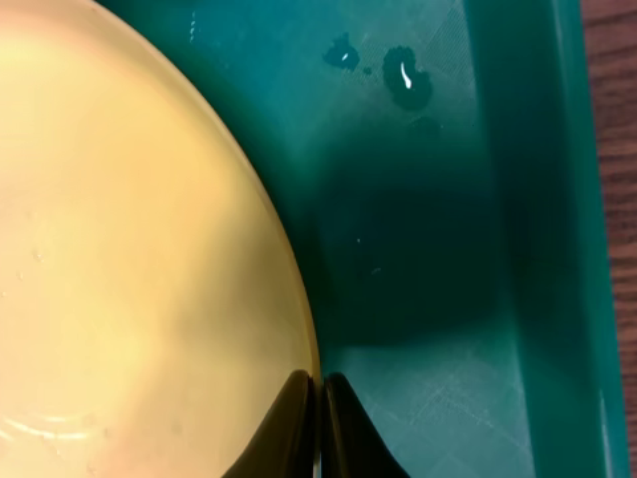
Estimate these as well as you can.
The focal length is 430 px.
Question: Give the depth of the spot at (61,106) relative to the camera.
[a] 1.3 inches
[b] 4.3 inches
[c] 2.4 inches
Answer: b

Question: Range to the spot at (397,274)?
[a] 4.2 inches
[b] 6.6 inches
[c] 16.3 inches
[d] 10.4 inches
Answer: a

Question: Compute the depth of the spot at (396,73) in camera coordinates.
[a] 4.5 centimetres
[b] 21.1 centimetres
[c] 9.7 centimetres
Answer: c

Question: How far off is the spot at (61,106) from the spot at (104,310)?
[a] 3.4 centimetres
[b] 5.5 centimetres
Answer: b

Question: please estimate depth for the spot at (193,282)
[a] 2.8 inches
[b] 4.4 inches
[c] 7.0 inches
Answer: b

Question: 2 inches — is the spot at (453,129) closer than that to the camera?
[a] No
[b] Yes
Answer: a

